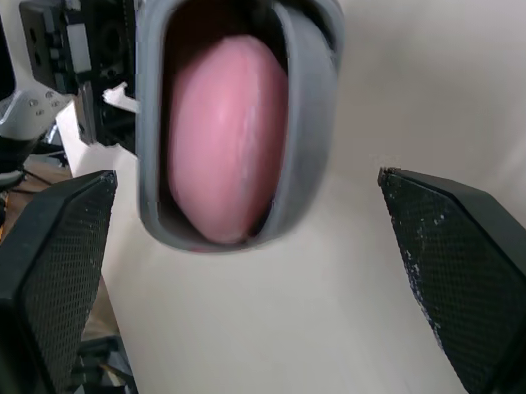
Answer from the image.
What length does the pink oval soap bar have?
4.3 centimetres
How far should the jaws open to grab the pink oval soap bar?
2.5 centimetres
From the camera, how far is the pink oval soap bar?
7.3 centimetres
